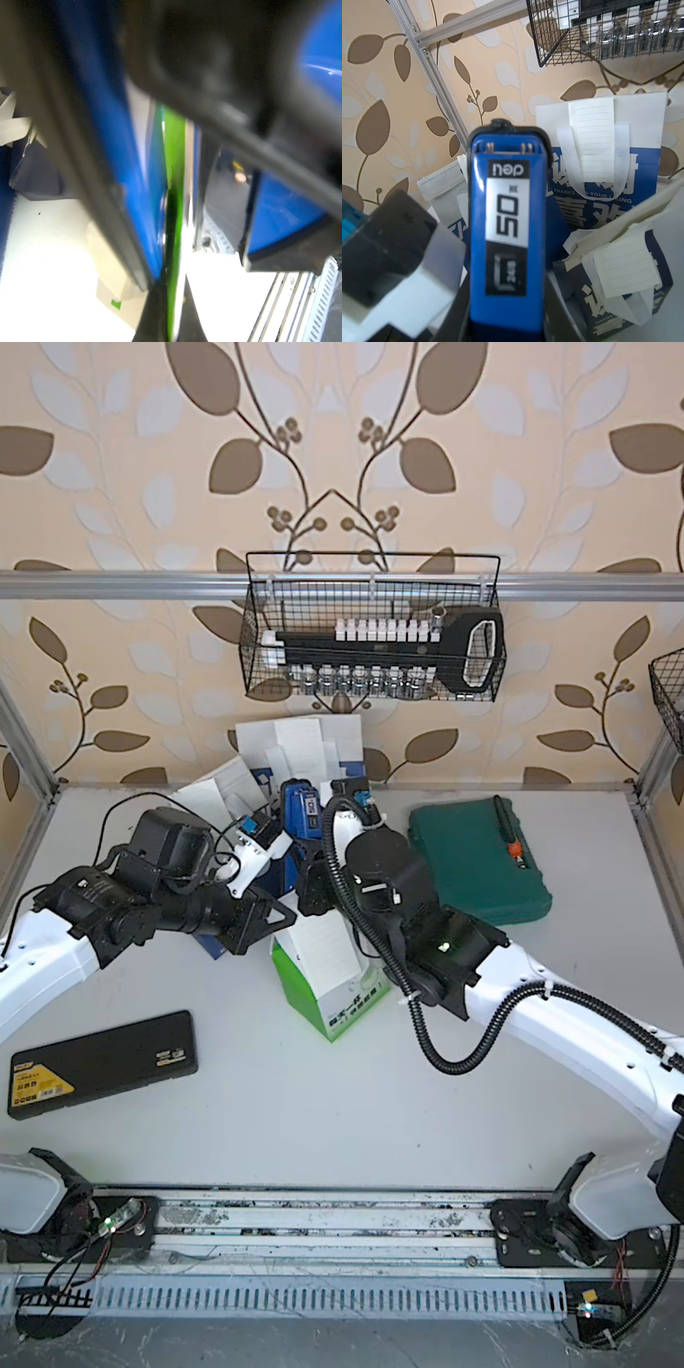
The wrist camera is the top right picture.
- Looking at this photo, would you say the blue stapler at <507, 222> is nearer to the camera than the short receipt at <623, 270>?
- yes
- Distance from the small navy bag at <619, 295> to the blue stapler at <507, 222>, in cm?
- Estimated: 26.2cm.
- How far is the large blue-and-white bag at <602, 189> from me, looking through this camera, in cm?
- It's roughly 36.3cm from the lens.
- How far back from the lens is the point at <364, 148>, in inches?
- 21.0in.
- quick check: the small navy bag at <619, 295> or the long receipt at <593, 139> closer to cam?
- The small navy bag.
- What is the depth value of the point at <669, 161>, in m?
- Approximately 0.475m.
